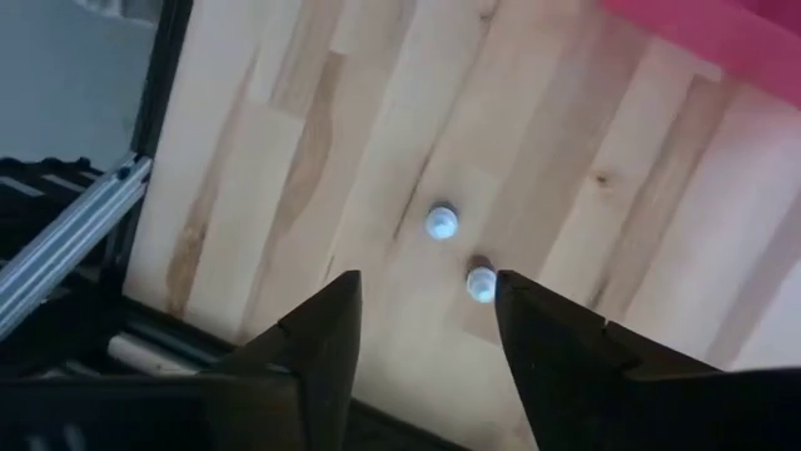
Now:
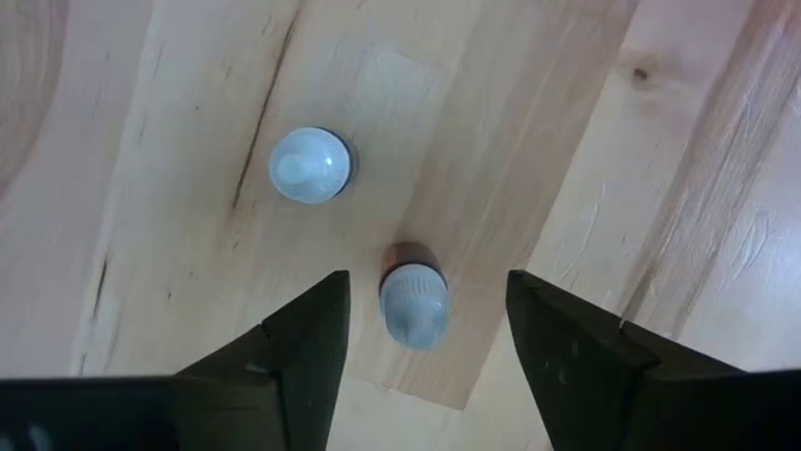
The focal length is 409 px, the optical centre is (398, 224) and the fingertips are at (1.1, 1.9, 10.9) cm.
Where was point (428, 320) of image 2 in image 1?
[489, 291]
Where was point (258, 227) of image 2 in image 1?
[405, 246]
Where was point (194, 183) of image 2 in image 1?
[377, 224]
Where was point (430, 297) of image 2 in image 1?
[490, 283]
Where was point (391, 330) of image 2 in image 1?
[472, 296]
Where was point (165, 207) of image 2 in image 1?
[362, 234]
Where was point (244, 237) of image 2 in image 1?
[398, 250]
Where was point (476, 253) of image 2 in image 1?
[513, 264]
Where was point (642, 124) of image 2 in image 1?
[603, 204]
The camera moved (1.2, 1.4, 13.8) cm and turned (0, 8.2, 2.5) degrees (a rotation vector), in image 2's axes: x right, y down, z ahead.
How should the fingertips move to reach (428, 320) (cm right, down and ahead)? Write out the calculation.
Match in image 1: (489, 291)
Lens distortion: small
Without the rotation = (489, 291) rotated by (0, -8.2, -2.5) degrees = (432, 287)
Parallax in y = 287 − 320 = -33 px
Pixels from centre = 287 − 224 = 63 px
Depth = (focal length × move down − pixels from centre × move ahead) / parallax = (409 × 1.4 − 63 × 13.8) / (-33) = (572.6 − 869.4) / (-33) = -296.8 / (-33) = 9.0 cm
Right of the camera = (x − centre x) × depth / focal length = (428 − 398) × 9.0 / 409 = 0.7 cm
Down from the camera = (y − centre y) × depth / focal length = (320 − 224) × 9.0 / 409 = 2.1 cm
From the fingertips = (right, down, depth) − fingertips = (0.7, 2.1, 9.0) − (1.1, 1.9, 10.9) = (-0.4, 0.2, -1.9) cm
Is that point where the fingertips would close? yes
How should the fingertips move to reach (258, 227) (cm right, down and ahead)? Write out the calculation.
Match in image 1: (405, 246)
Lens distortion: small
Without the rotation = (405, 246) rotated by (0, -8.2, -2.5) degrees = (347, 247)
Parallax in x = 347 − 258 = 89 px
Pixels from centre = 347 − 398 = -51 px
Depth = (focal length × move right − pixels from centre × move ahead) / parallax = (409 × 1.2 − (-51) × 13.8) / 89 = (490.8 − (-703.8)) / 89 = 1194.6 / 89 = 13.4 cm
Right of the camera = (x − centre x) × depth / focal length = (258 − 398) × 13.4 / 409 = -4.6 cm
Down from the camera = (y − centre y) × depth / focal length = (227 − 224) × 13.4 / 409 = 0.1 cm
From the fingertips = (right, down, depth) − fingertips = (-4.6, 0.1, 13.4) − (1.1, 1.9, 10.9) = (-5.7, -1.8, 2.5) cm
Is that point where the fingertips would close? no
